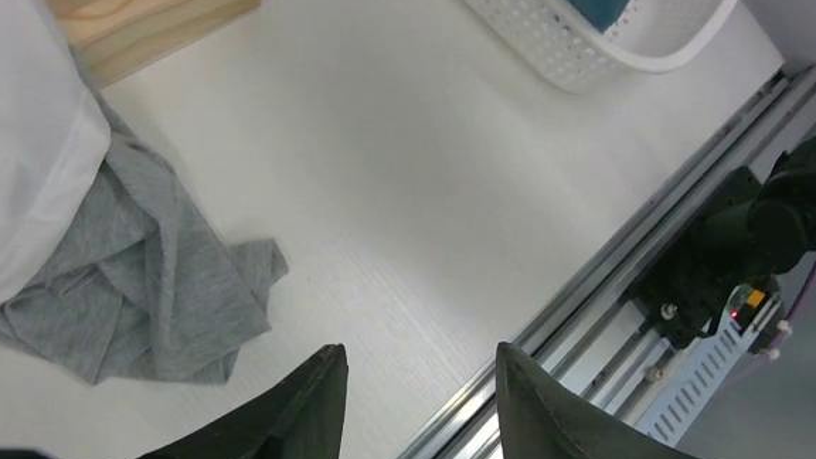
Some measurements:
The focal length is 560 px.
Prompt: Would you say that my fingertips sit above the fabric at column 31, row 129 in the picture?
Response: no

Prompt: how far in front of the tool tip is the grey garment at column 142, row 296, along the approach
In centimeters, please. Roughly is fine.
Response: 11

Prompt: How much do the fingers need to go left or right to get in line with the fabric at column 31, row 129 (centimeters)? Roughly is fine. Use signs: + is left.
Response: 18

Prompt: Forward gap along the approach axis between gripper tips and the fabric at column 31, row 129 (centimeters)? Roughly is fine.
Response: 14

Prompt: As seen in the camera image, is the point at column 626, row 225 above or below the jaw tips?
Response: above

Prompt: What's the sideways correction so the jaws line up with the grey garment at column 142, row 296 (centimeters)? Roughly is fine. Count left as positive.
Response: 16

